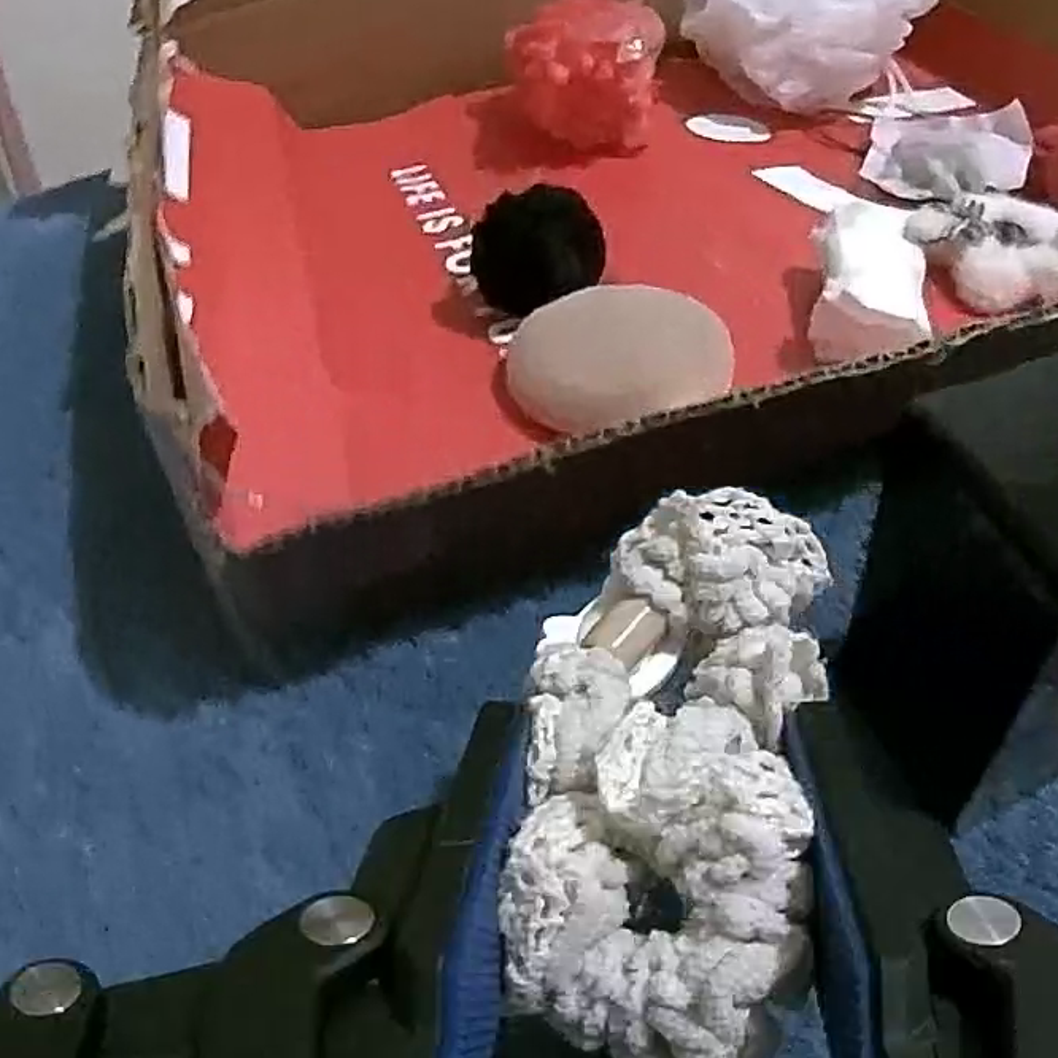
Suppose the wrist-camera picture is spun 180 degrees. Of the white crocheted scrunchie or the black pompom, which ends up closer to the image's top?
=> the white crocheted scrunchie
Would a camera move just long enough to touch the black pompom be too short to touch the white crocheted scrunchie?
=> no
Suppose a laser rangefinder on the camera measures both. Which reflection returns later, the white crocheted scrunchie or the black pompom?
=> the black pompom
